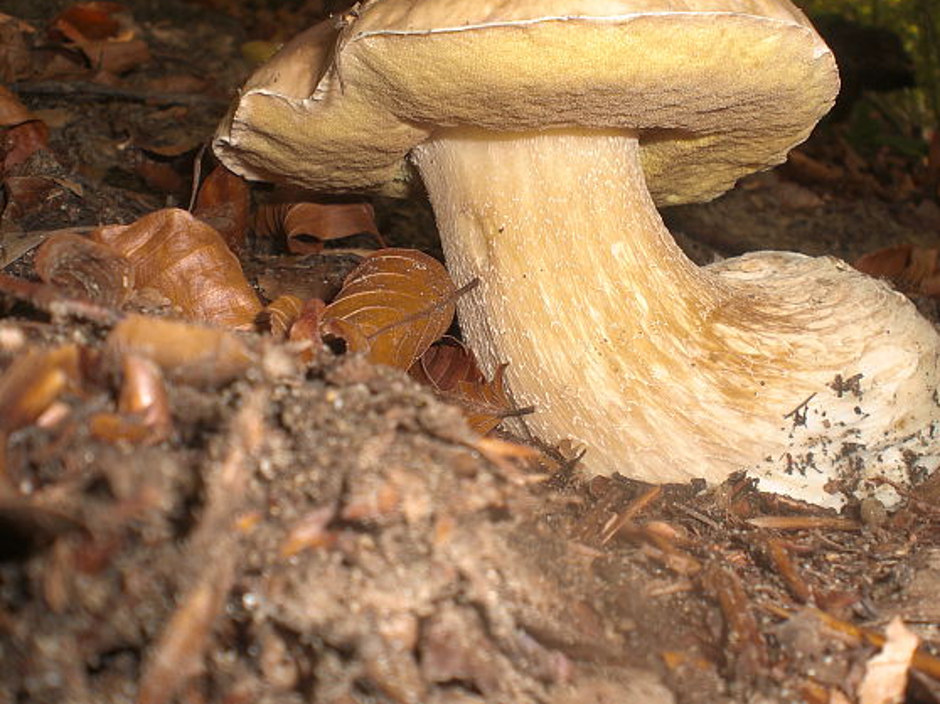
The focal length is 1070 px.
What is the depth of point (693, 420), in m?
0.240
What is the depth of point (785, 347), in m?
0.248
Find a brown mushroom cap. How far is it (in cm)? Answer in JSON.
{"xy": [543, 71], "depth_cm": 20.2}
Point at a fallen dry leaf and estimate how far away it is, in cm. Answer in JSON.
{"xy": [186, 266], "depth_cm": 23.6}
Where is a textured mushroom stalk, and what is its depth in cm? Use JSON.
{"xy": [676, 325], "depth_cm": 24.6}
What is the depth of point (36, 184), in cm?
29.1
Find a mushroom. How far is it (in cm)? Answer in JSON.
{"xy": [583, 223], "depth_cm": 24.5}
